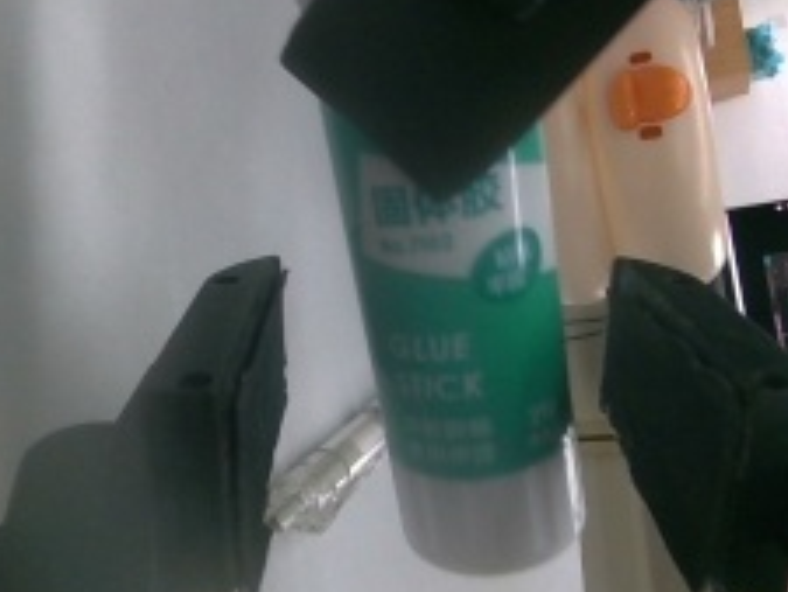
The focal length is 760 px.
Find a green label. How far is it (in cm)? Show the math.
Pixel: (453, 257)
Opposite edges: (361, 300), (556, 276)
Size in pixels = √((556 − 361)² + (300 − 276)²) = 196 px
Real size ≈ 2.2 cm
Depth = focal length × real size ÷ size in pixels = 760 × 2.2 ÷ 196 = 8.5 cm
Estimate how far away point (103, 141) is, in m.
0.14
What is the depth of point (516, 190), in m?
0.08
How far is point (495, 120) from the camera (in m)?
0.07
